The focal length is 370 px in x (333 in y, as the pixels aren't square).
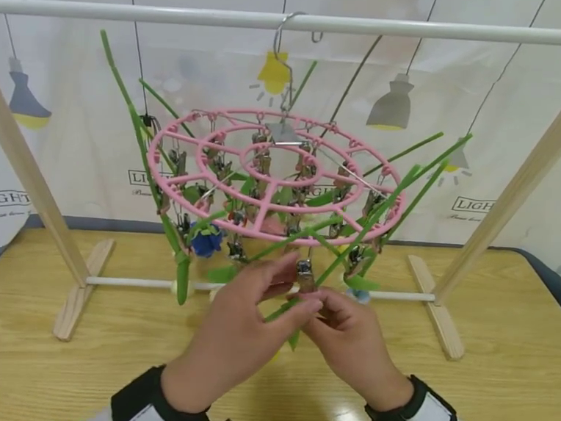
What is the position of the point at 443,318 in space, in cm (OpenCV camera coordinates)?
(26.0, 19.3, 59.5)

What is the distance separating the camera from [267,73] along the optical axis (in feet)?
1.791

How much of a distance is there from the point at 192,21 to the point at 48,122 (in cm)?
33.7

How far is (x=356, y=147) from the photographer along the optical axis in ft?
1.677

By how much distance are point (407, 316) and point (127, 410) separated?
1.533ft

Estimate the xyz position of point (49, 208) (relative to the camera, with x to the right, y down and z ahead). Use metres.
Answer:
(-0.304, -0.003, 0.469)

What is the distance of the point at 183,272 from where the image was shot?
43.0 cm

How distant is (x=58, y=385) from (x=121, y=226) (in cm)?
31.3

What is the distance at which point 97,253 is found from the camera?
2.118ft

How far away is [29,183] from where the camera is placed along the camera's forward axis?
17.11 inches

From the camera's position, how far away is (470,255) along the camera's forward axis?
0.537 meters

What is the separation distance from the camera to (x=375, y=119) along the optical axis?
0.603m

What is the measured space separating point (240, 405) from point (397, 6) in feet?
1.984

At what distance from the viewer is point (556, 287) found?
2.245 ft

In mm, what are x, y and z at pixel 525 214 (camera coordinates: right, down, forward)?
(465, 9, 729)

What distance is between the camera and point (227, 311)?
30.1 cm
